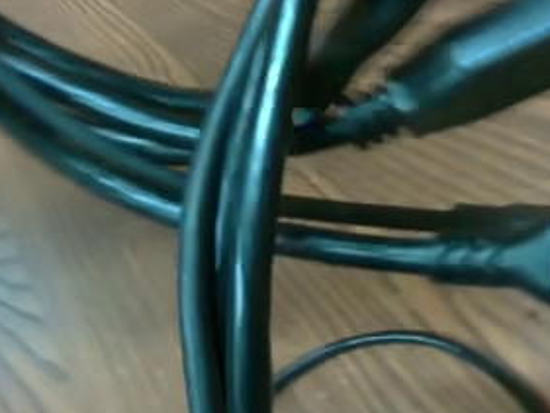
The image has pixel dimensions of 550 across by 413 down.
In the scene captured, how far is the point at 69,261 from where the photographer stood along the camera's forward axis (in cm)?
37.0

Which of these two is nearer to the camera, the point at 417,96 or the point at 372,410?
the point at 417,96

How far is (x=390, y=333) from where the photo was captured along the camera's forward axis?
24.3 centimetres

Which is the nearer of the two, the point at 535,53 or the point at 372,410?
the point at 535,53

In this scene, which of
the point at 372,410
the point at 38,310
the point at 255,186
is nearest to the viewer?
the point at 255,186

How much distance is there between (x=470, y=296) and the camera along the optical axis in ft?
0.777

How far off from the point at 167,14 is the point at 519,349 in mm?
355

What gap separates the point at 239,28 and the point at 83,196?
0.147 metres

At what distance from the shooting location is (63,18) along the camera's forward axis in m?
0.561

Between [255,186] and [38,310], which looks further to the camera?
[38,310]

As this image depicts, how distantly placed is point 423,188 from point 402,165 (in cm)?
1.8

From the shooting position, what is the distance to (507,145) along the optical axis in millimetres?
266

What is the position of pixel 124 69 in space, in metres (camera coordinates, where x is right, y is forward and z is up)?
(-0.109, 0.459, 0.098)

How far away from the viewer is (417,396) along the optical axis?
227mm

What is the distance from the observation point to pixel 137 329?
0.313m

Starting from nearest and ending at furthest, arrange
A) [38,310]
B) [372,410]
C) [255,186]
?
1. [255,186]
2. [372,410]
3. [38,310]

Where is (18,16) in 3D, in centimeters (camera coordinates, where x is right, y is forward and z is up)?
(-24.9, 61.7, 18.4)

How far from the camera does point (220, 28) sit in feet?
1.395

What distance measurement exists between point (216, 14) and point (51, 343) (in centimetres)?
24.0

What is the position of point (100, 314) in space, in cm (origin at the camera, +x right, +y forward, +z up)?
(-9.3, 33.2, -5.7)

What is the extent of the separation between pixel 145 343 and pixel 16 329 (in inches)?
4.06

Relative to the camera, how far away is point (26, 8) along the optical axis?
61.8 cm

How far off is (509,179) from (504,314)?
0.192ft
